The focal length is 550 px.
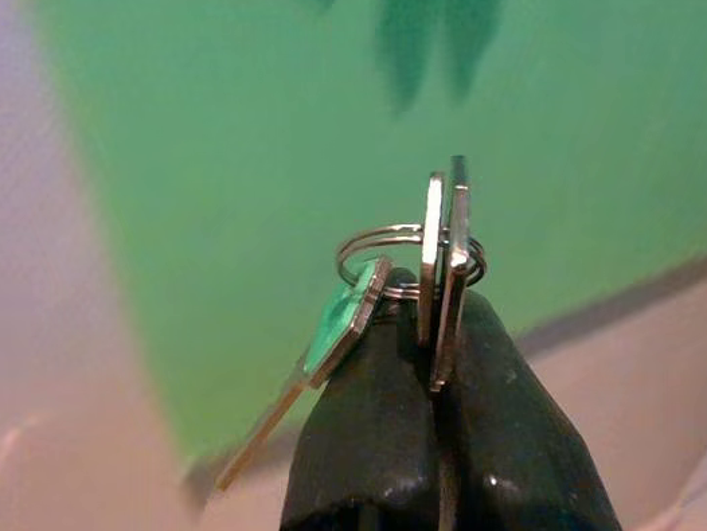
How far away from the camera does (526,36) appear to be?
17.8 centimetres

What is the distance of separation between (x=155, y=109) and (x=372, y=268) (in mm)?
82

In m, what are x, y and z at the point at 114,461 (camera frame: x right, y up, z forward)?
(-0.088, -0.073, 0.209)

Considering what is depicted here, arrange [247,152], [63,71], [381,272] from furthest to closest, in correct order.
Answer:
[247,152] > [63,71] > [381,272]

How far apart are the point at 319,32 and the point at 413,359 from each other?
105mm

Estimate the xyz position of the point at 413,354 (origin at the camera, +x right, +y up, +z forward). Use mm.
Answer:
(8, -12, 74)

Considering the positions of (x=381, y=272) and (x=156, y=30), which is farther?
(x=156, y=30)

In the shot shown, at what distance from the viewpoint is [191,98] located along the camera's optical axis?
140 mm

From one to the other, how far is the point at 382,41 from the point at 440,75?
2.4 centimetres

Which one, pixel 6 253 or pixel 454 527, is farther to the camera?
pixel 6 253

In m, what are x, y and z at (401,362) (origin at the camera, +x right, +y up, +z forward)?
(0.006, -0.013, 0.071)

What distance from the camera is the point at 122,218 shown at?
0.492 feet

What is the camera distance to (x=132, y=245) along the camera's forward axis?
155 millimetres

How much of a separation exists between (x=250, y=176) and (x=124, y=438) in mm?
113

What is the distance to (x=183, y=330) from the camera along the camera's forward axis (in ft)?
0.589

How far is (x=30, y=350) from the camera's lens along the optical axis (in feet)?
0.548

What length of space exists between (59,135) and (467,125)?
0.399ft

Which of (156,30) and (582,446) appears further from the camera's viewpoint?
(156,30)

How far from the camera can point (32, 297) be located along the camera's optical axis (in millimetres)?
158

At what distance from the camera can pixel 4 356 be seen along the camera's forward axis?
164 mm

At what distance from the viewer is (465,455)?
6.2 cm

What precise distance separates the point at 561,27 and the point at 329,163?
9.4 centimetres

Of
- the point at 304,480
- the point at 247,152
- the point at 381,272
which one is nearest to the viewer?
the point at 304,480
